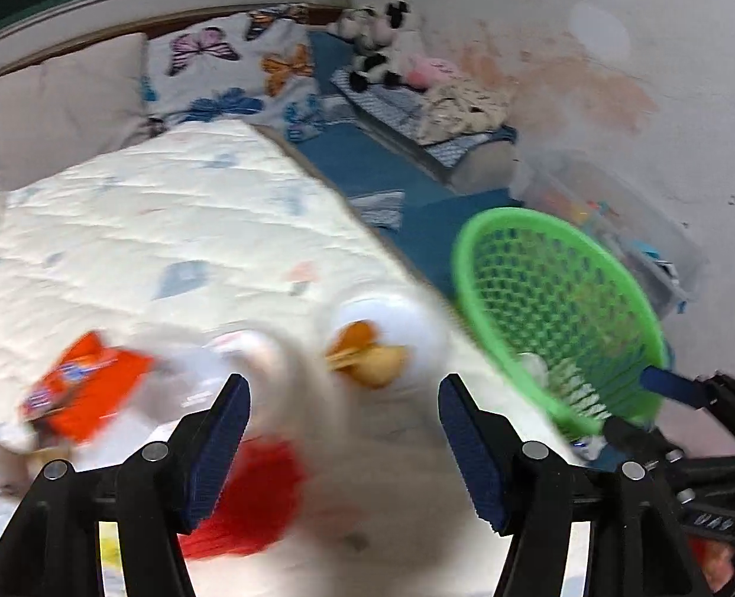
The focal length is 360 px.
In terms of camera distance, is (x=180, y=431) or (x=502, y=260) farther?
(x=502, y=260)

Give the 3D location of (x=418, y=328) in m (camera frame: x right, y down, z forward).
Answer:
(0.037, 0.022, 0.262)

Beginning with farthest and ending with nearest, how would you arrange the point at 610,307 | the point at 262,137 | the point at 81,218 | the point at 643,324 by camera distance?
the point at 262,137 > the point at 610,307 > the point at 643,324 > the point at 81,218

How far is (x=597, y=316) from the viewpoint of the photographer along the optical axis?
402 millimetres

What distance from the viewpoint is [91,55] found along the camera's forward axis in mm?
614

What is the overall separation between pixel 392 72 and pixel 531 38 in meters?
0.475

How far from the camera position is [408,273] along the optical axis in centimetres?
30.7

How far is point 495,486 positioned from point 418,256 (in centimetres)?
72.7

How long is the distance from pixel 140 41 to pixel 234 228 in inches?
36.02

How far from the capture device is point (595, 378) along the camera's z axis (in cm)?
39.0

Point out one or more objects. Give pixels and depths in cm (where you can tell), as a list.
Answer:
- orange packet (85, 388): 14.0 cm
- red net (248, 500)
- orange peel (363, 356): 20.9 cm

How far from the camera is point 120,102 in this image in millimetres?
729

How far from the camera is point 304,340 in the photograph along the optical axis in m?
0.244

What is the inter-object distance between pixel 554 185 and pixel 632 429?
1.971ft

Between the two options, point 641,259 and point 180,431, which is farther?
point 641,259

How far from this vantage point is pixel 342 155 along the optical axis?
1078 millimetres

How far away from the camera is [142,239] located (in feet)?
0.936

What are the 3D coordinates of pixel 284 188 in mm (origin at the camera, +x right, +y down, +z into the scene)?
(-86, -115, 362)
